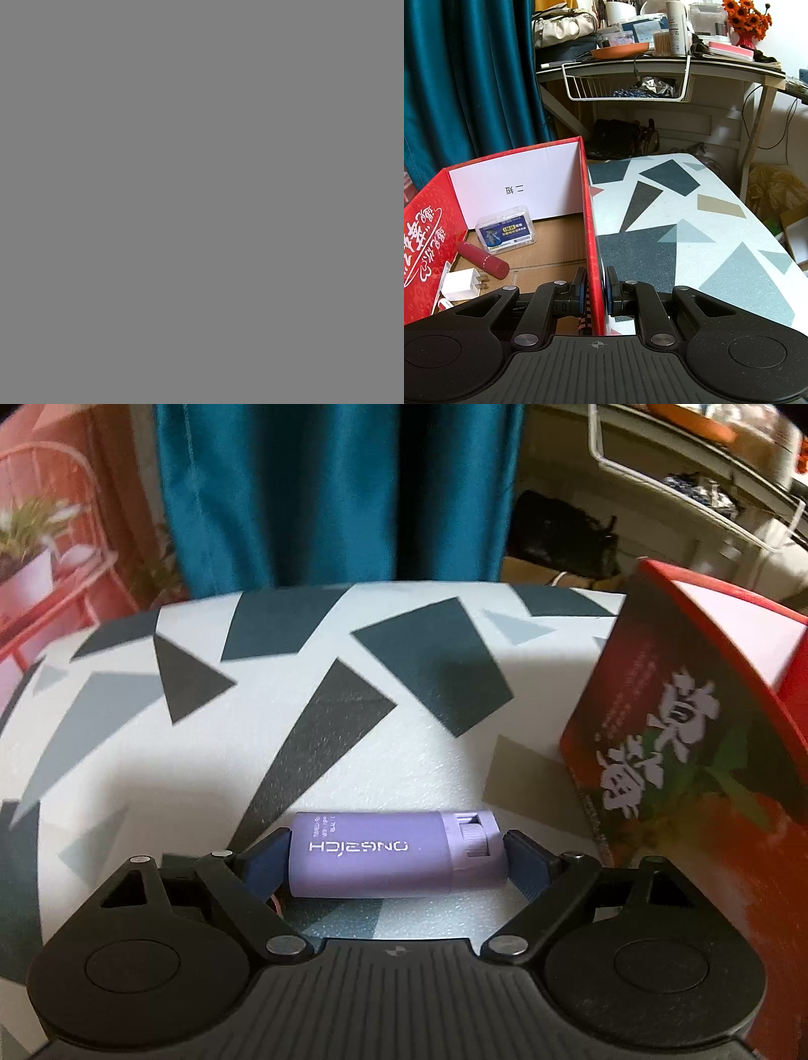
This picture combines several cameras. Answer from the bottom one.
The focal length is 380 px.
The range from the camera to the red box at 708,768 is 10.1 cm.
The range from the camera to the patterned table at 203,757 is 20.8 cm.
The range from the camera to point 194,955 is 5.2 cm.
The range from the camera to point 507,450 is 38.7 cm.
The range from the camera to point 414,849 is 14.0 cm.
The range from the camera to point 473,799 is 19.9 cm.
